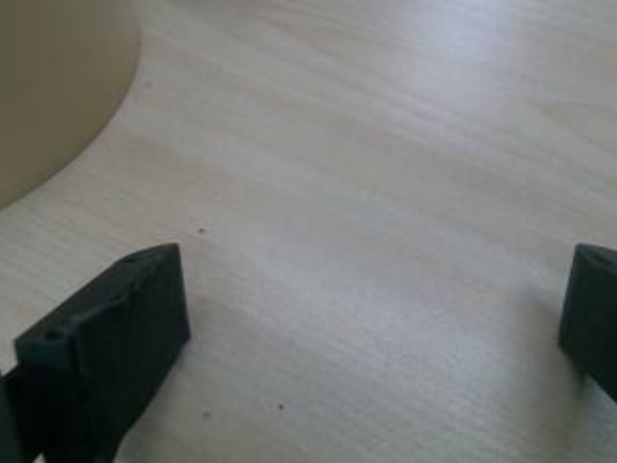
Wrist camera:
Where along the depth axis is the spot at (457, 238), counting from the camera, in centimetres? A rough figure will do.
11 centimetres
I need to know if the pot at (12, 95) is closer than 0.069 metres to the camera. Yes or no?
no
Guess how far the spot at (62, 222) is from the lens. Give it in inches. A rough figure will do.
5 inches
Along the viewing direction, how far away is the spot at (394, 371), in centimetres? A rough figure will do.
10 centimetres
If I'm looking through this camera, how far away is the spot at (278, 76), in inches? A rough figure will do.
5 inches
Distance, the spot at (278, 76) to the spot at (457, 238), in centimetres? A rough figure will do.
8 centimetres
